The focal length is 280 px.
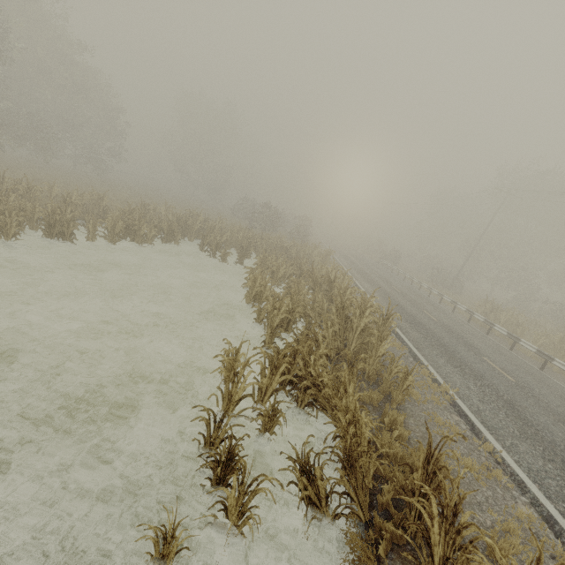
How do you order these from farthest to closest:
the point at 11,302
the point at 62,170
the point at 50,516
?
the point at 62,170 → the point at 11,302 → the point at 50,516

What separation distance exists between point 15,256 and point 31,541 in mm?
10445

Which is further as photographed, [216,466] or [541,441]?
[541,441]

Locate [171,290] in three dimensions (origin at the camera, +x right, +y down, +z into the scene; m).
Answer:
(-4.61, 0.35, 11.75)

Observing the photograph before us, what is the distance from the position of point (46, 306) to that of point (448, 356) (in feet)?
45.1

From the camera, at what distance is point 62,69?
25031mm

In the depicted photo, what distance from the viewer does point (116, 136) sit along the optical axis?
34.3m

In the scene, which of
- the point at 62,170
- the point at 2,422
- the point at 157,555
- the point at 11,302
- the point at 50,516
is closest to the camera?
the point at 157,555

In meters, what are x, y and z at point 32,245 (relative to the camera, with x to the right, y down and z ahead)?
(-10.12, -1.48, 11.42)

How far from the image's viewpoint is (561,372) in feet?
48.5

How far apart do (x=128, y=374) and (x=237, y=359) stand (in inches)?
101

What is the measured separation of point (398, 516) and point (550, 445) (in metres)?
5.87

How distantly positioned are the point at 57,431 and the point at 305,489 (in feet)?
13.8

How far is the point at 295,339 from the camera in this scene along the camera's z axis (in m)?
7.53

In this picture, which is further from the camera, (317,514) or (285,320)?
(285,320)

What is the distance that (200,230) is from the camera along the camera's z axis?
67.1 feet

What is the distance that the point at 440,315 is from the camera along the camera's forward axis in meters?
17.9

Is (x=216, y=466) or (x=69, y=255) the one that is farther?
(x=69, y=255)

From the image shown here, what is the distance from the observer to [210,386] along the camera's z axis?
6.94m

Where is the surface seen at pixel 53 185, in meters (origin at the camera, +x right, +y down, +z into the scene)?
(-11.96, -5.05, 14.75)

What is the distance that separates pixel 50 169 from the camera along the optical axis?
1123 inches
